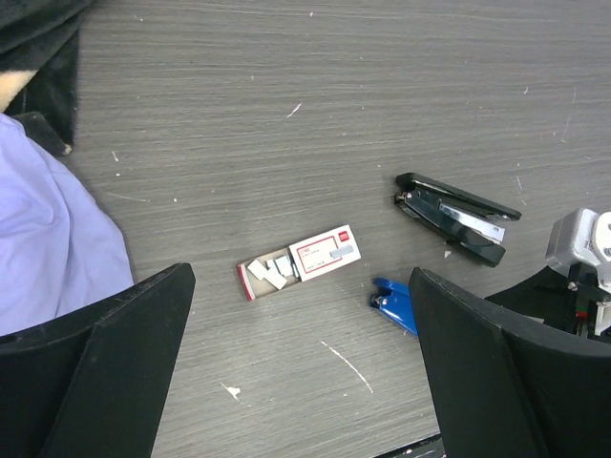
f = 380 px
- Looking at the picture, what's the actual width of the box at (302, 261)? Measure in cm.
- ~3.8 cm
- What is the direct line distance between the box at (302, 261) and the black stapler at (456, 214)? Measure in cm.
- ~18.8 cm
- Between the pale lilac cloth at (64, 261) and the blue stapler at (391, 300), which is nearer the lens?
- the pale lilac cloth
